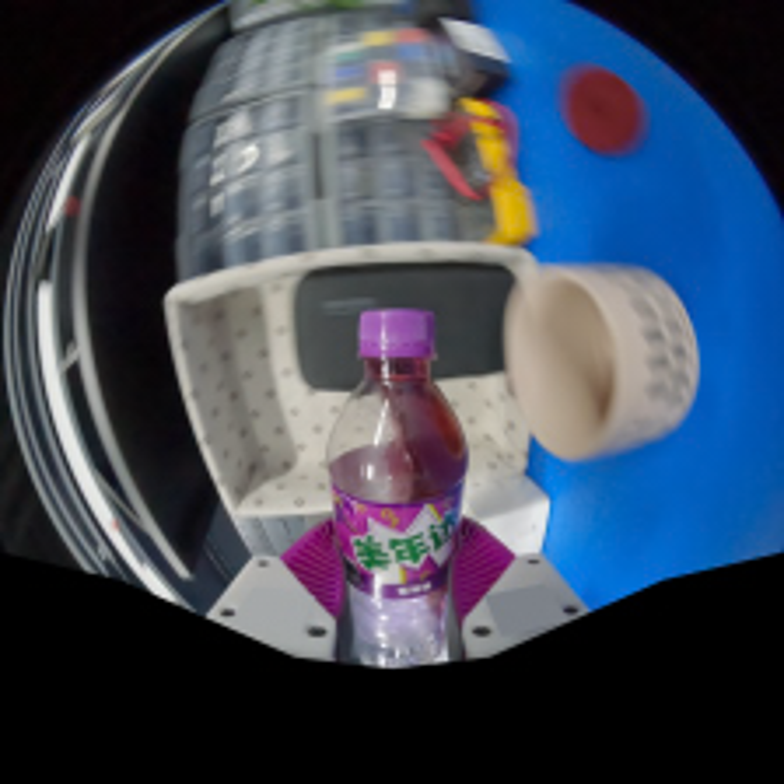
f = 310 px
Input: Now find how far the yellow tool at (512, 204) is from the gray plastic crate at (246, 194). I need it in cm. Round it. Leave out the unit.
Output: 29
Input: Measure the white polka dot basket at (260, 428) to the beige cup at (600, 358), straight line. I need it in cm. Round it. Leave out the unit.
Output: 35
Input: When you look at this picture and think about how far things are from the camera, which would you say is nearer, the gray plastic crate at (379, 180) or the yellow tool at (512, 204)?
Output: yellow tool
